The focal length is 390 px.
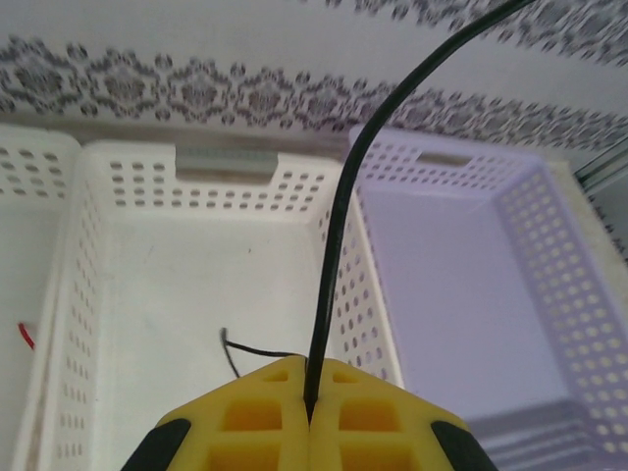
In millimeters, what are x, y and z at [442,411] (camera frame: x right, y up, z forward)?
(24, -31, 68)

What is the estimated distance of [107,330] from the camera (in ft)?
0.946

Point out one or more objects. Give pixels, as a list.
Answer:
- black cable (336,226)

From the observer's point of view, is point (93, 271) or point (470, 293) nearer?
point (93, 271)

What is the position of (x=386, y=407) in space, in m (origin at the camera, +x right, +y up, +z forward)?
(0.015, -0.031, 0.071)

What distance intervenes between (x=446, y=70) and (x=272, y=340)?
0.308 m

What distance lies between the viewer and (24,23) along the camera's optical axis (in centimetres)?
25.6

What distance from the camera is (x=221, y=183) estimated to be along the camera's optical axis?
321mm

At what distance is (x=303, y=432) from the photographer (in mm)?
61

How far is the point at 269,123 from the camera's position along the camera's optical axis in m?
0.391

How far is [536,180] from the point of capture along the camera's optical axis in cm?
44.8

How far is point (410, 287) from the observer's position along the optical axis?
0.399 meters

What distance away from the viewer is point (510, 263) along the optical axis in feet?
1.516

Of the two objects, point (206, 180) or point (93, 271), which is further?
point (206, 180)

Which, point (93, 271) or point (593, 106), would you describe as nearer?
point (93, 271)

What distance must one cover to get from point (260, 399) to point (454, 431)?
0.034 meters

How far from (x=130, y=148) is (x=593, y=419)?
48.8cm

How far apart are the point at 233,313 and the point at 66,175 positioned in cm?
16.6
